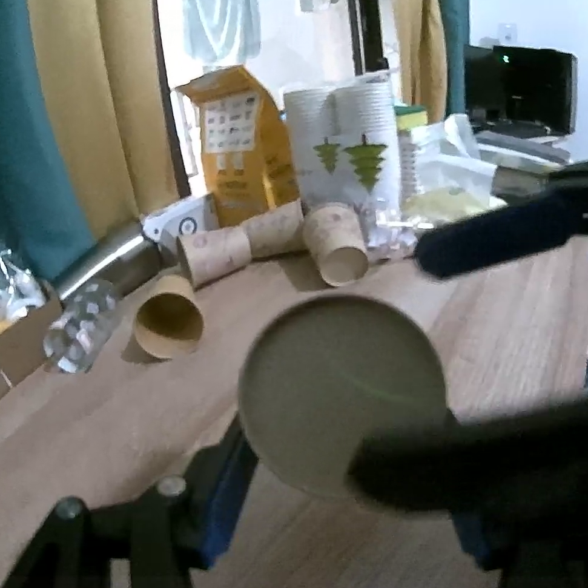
[request] If a card slides sideways across the lens and the brown paper cup near (333, 231) is still visible after the tan paper cup near (212, 255) is hidden, which side did the card come from, right or left?
(A) left
(B) right
[reply] A
[request] In a mirror-image copy of the picture, is the brown paper cup near (333, 231) farther right than the tan paper cup near (212, 255)?
(A) yes
(B) no
[reply] B
